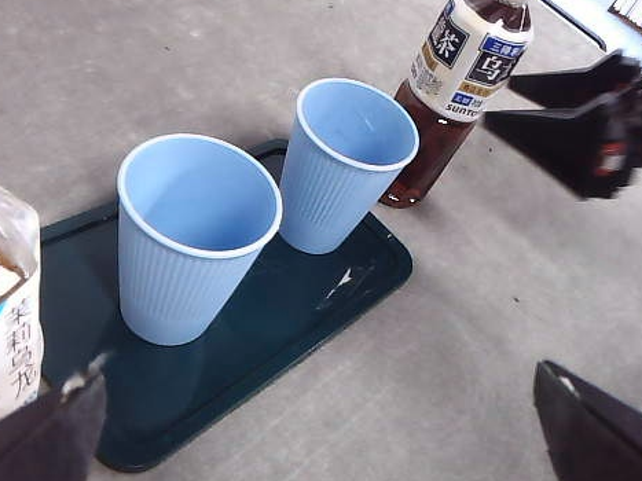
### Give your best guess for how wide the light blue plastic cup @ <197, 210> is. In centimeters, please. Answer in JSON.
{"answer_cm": 7.9}

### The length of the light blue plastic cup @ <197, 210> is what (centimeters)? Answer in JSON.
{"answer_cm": 11.9}

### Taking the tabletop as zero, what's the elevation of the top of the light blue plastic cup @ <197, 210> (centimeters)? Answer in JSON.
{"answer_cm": 11.2}

